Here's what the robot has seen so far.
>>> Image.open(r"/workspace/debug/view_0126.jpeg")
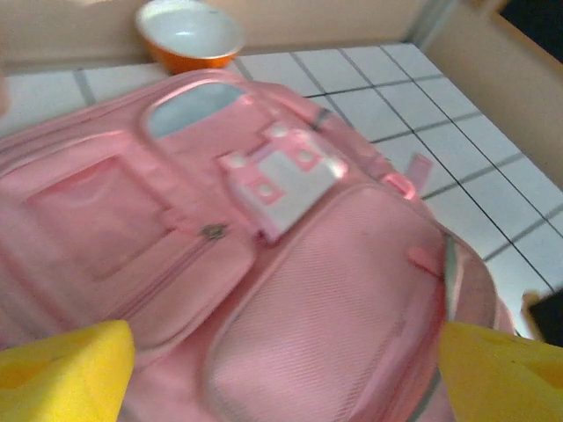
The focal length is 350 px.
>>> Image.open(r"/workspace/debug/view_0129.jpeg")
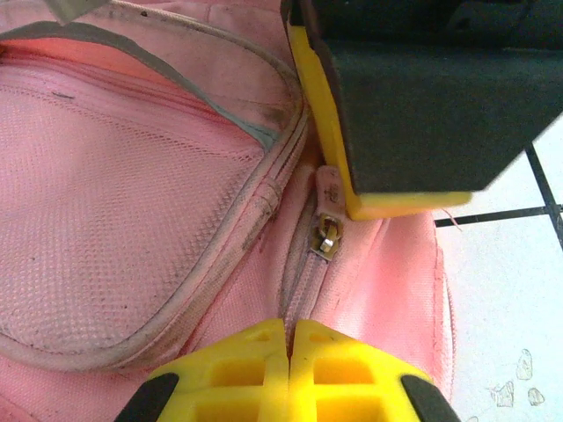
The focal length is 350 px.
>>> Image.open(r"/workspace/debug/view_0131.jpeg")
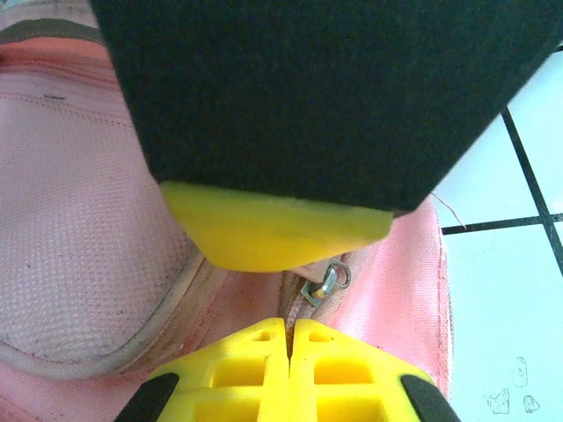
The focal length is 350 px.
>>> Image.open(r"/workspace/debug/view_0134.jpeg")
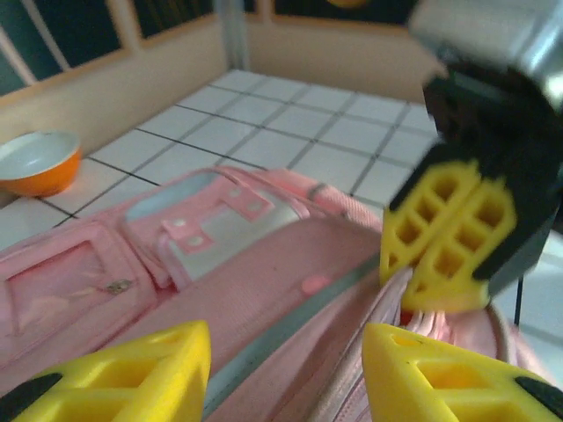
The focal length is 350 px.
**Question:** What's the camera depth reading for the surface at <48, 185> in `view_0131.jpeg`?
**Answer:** 11.8 cm

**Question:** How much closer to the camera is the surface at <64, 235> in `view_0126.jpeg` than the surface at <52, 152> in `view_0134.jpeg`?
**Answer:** 28.4 cm

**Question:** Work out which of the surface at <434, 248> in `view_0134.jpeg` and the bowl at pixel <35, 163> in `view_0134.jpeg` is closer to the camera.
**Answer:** the surface at <434, 248> in `view_0134.jpeg`

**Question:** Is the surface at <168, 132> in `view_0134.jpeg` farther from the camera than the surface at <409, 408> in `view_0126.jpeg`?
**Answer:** yes

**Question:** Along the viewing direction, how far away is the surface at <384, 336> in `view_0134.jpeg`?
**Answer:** 8.1 cm

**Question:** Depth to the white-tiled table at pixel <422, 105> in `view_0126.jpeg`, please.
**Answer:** 56.2 cm

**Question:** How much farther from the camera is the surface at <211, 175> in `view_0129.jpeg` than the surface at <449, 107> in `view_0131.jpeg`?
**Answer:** 7.8 cm

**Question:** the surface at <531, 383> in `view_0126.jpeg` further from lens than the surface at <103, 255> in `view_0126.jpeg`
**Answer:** no

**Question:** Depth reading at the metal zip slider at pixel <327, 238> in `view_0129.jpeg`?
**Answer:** 9.9 cm

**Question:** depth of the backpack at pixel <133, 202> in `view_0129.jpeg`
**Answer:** 11.2 cm

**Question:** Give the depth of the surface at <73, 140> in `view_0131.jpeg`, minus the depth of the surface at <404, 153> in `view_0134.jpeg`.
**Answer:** -38.9 cm

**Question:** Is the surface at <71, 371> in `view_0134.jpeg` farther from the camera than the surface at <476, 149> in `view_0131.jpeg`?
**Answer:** no

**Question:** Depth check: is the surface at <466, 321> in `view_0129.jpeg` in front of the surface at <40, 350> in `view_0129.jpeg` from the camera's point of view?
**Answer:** no

